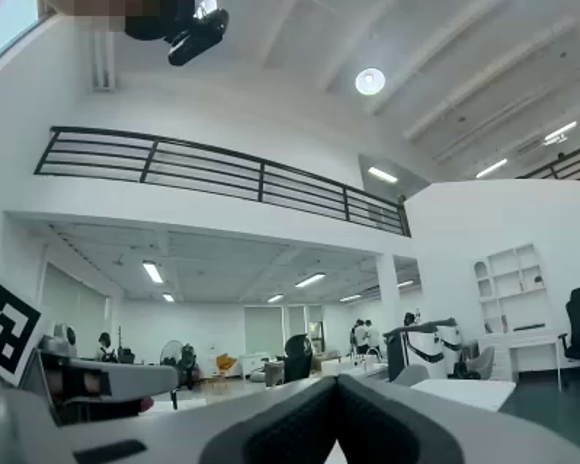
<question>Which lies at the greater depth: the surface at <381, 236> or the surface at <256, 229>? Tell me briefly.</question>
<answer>The more distant is the surface at <381, 236>.</answer>
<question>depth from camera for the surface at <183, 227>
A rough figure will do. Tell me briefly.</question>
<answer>Its depth is about 2.4 m.</answer>
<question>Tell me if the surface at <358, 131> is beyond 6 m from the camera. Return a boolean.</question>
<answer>False</answer>
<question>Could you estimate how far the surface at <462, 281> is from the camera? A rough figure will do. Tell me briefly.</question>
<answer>2.6 m, roughly.</answer>
